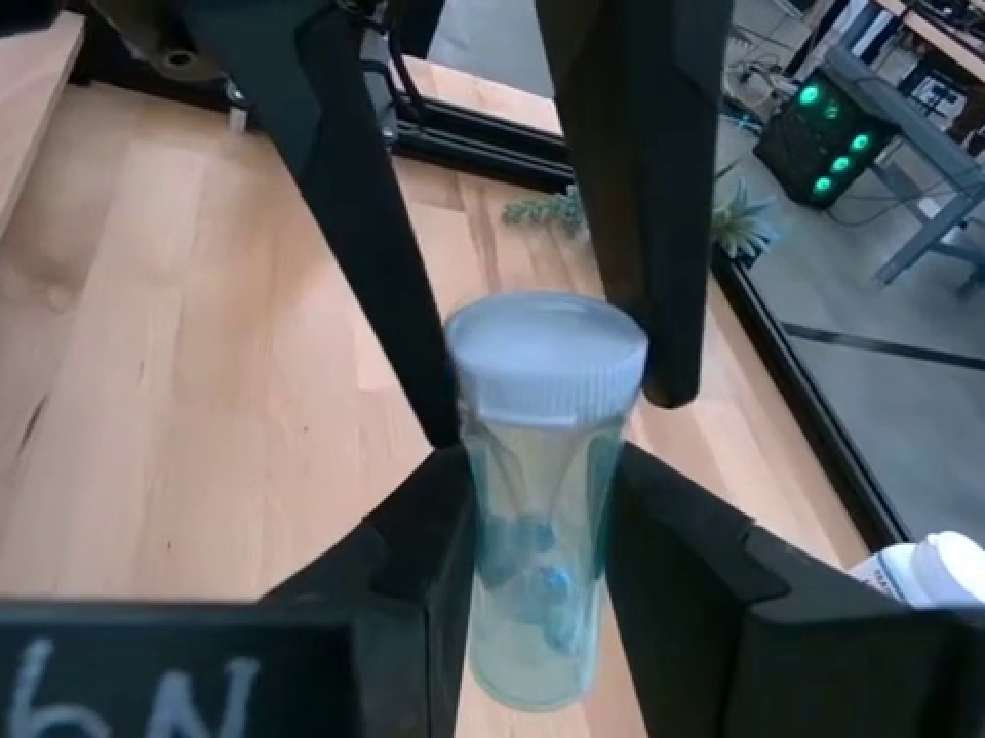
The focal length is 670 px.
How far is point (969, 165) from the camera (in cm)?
279.2
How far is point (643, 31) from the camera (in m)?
0.08
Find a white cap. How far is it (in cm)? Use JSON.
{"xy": [548, 347], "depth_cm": 8.5}
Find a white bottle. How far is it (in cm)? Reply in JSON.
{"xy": [936, 572], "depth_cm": 32.5}
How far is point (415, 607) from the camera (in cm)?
6.0
